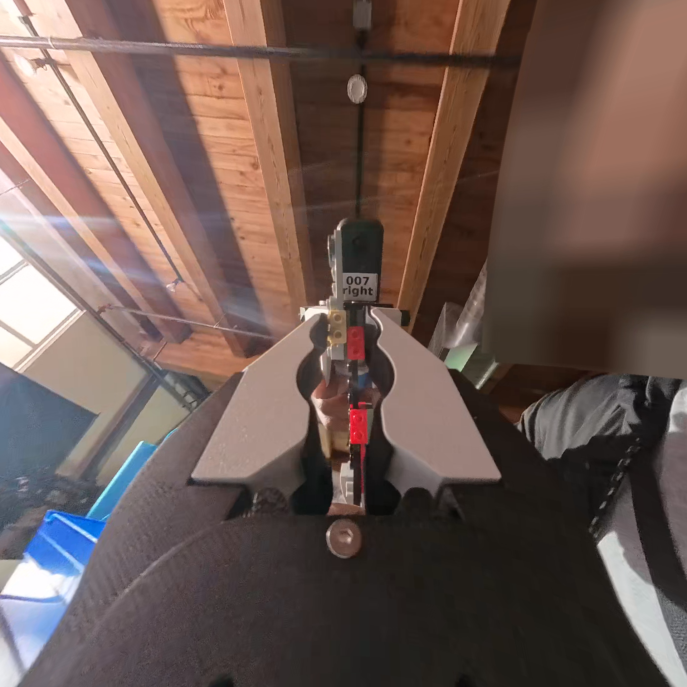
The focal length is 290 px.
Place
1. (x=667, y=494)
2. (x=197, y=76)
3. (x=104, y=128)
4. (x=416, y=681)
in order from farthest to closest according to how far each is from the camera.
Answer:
1. (x=104, y=128)
2. (x=197, y=76)
3. (x=667, y=494)
4. (x=416, y=681)

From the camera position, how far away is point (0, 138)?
8.296 ft

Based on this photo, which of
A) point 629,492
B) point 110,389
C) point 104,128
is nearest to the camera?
point 629,492

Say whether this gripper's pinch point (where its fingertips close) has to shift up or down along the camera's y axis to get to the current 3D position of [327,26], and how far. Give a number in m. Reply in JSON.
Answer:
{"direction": "up", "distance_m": 1.904}

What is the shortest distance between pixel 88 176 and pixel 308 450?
4.34 metres

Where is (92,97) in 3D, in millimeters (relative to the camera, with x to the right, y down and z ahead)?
(-1818, -1782, 2088)

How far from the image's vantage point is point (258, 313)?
165.39 inches

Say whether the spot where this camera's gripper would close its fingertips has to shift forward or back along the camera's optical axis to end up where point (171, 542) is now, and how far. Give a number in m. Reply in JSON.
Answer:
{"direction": "back", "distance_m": 0.099}

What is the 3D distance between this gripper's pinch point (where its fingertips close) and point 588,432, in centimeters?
28.0

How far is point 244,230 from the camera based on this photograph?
10.132ft

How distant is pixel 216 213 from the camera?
2998 mm

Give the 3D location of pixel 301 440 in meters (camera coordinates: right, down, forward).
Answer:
(-0.010, 0.024, 0.072)

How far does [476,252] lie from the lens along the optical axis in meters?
2.69

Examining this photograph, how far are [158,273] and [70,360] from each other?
5.295ft

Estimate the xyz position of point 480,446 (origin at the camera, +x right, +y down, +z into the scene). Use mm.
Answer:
(33, 25, 70)

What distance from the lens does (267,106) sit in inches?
73.89

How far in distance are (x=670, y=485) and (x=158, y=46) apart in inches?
97.32

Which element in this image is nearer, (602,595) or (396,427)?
(602,595)

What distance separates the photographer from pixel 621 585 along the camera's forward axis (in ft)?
0.67

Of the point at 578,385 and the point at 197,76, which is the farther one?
the point at 197,76

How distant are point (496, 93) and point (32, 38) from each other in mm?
2762

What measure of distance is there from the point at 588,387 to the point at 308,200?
9.100 ft

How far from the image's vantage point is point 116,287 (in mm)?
4087

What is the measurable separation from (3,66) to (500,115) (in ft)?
12.64

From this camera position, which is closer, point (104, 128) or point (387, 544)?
point (387, 544)

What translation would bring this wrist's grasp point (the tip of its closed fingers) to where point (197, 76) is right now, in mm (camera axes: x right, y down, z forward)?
(-1056, -1920, 1934)

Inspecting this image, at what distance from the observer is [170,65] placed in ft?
6.82
